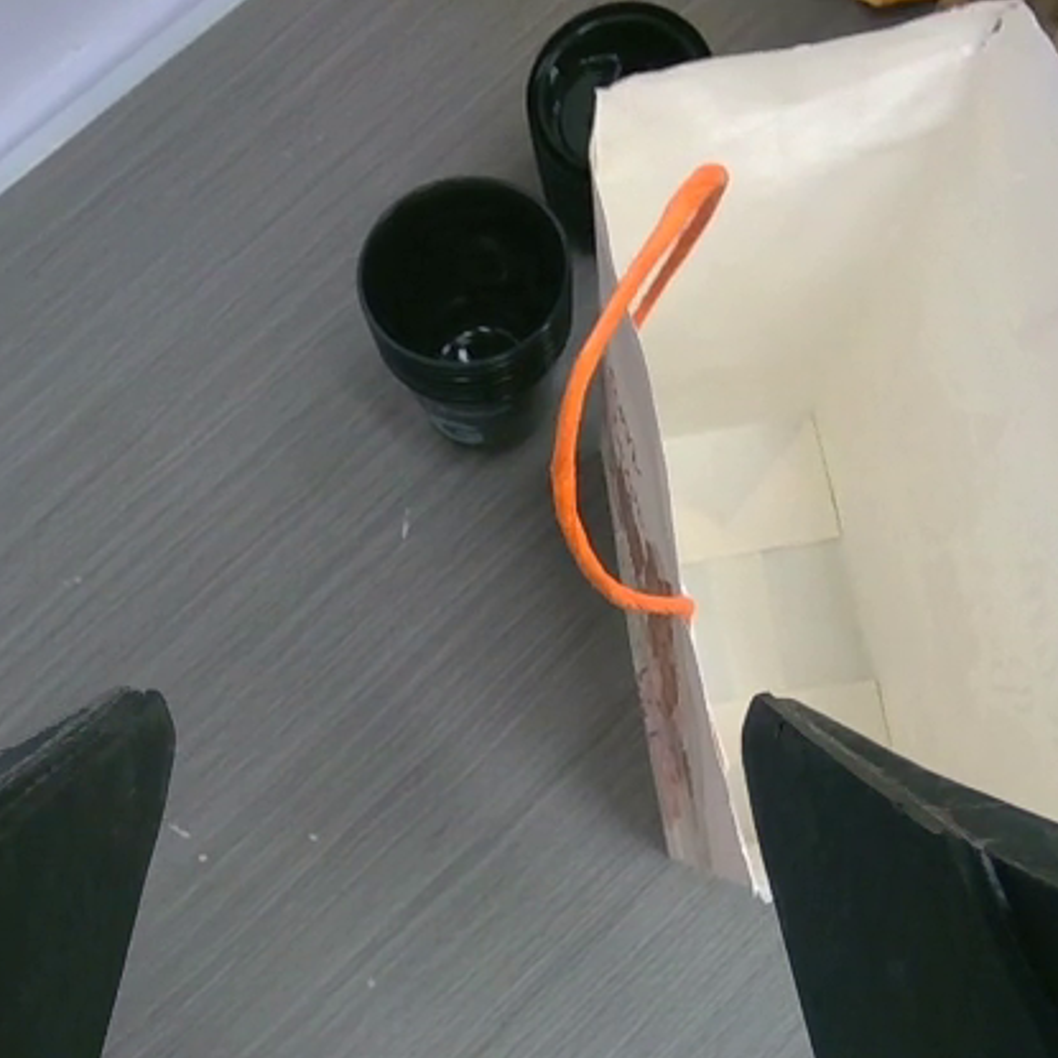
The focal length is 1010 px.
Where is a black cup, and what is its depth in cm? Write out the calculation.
Position in the image: (465, 263)
Edge pixels: (463, 177), (463, 442)
Size in pixels = 442 - 177 = 265 px
Actual size ≈ 12.0 cm
Distance = focal length * actual size / size in pixels = 1010 * 12.0 / 265 = 45.7 cm
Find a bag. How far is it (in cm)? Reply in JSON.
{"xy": [901, 500], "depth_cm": 39.9}
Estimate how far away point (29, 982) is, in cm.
10.2
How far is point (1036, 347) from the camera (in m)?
0.276
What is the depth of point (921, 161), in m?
0.298
